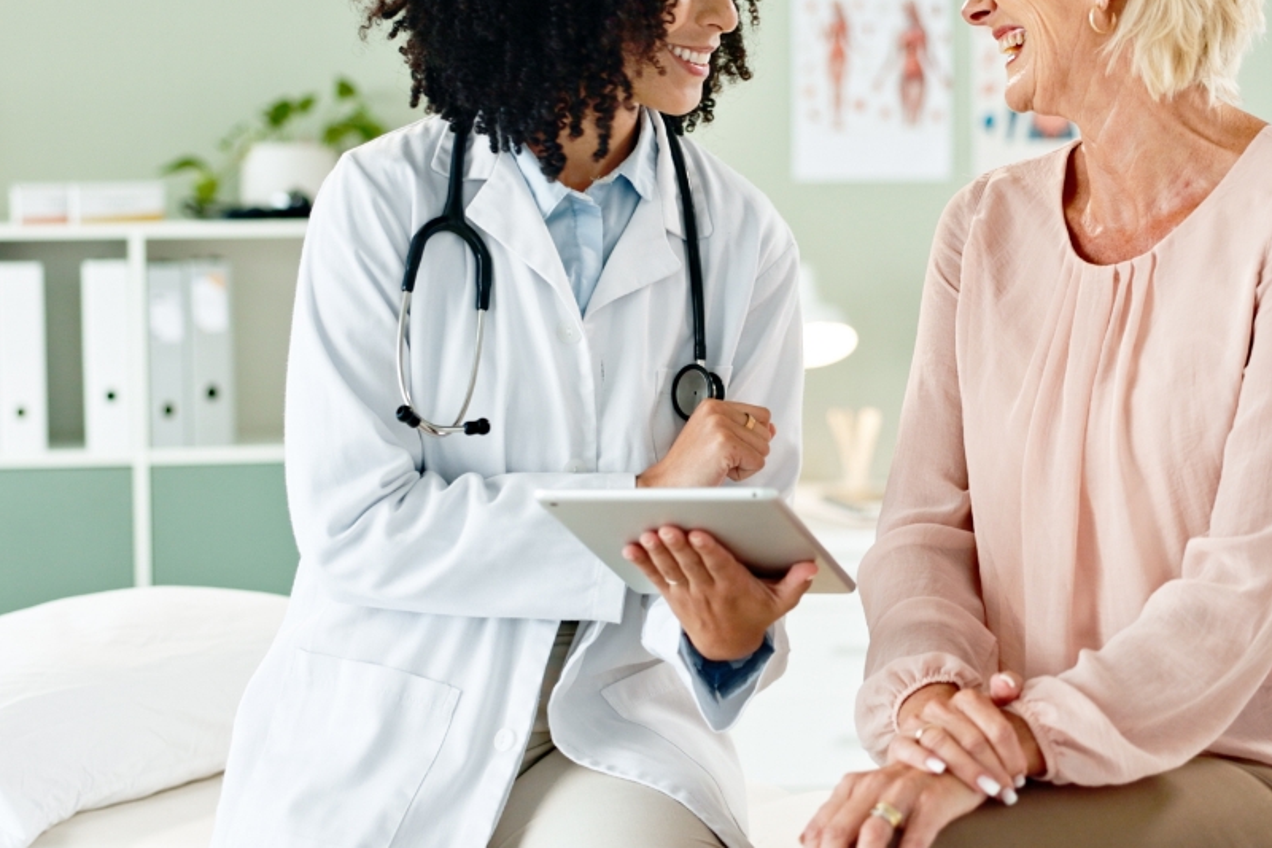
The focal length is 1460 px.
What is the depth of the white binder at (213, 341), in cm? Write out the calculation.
Edges: (207, 260), (214, 445)
Real span ≈ 35.1 cm
Span in the image = √((214 - 207)² + (445 - 260)²) = 185 px
Depth = focal length · real span / span in the image = 1460 · 35.1 / 185 = 277.0 cm
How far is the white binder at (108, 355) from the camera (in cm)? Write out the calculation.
Edges: (104, 259), (107, 452)
Real span ≈ 36.0 cm
Span in the image = √((107 - 104)² + (452 - 259)²) = 193 px
Depth = focal length · real span / span in the image = 1460 · 36.0 / 193 = 272.3 cm
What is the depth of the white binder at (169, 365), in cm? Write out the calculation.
Edges: (166, 262), (171, 446)
Real span ≈ 34.7 cm
Span in the image = √((171 - 166)² + (446 - 262)²) = 184 px
Depth = focal length · real span / span in the image = 1460 · 34.7 / 184 = 275.3 cm
